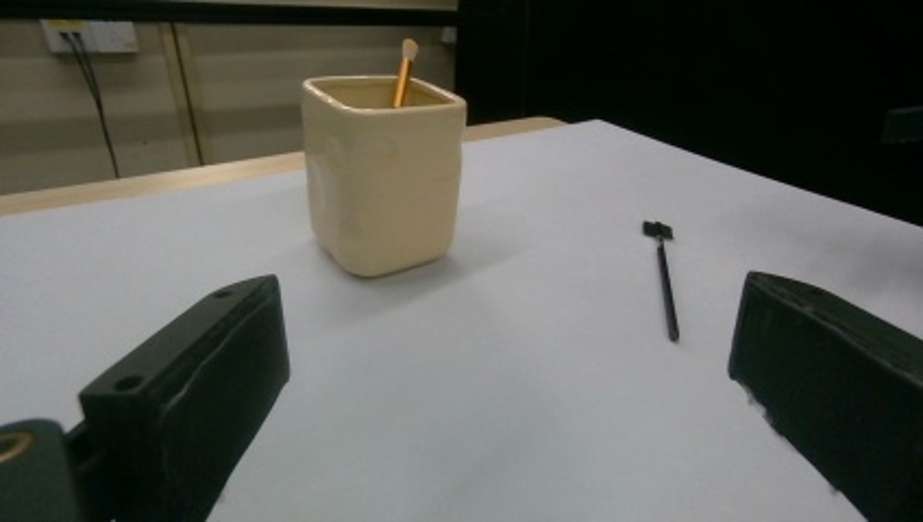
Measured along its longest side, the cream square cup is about 136 mm.
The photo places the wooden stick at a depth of 320 mm.
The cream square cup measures 96 mm across.
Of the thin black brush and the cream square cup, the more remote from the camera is the thin black brush.
